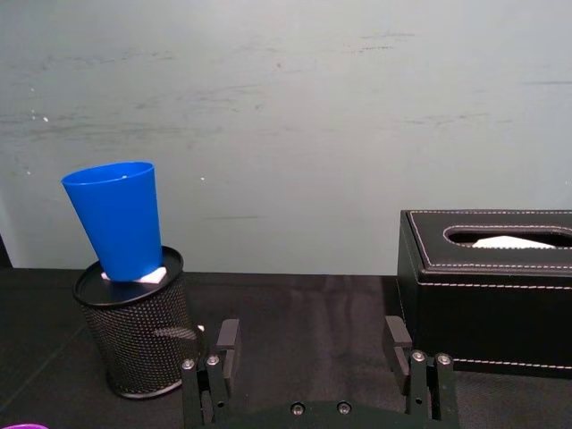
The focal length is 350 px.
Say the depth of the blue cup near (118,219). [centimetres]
24.1 centimetres.
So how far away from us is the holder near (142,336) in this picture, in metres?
0.256 metres.
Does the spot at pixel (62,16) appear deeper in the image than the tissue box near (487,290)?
Yes.
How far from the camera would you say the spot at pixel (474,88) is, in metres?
0.607 metres.
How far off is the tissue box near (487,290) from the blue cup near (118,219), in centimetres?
27.2 centimetres.
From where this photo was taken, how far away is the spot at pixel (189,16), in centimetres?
61.8 centimetres.
